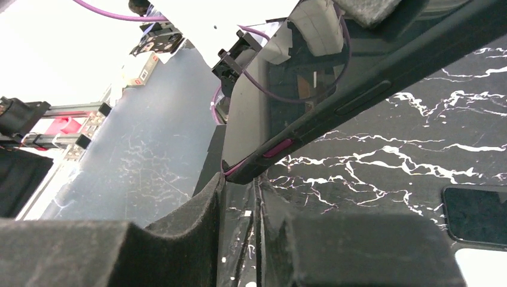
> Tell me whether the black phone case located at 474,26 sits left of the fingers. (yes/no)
no
